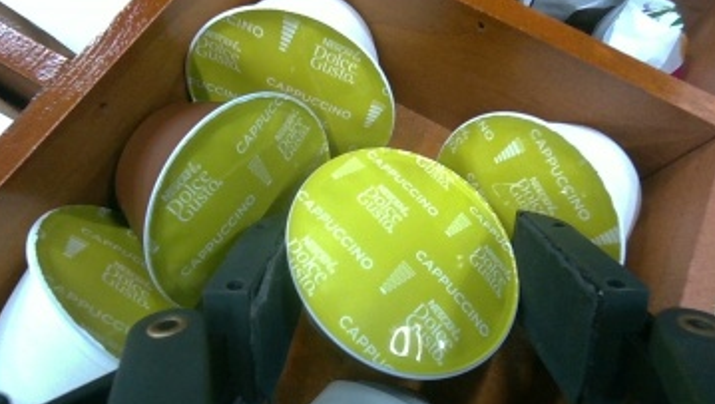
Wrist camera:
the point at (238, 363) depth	7 centimeters
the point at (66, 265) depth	8 centimeters
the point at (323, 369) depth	11 centimeters
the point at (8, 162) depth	8 centimeters
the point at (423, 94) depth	13 centimeters
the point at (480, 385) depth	12 centimeters
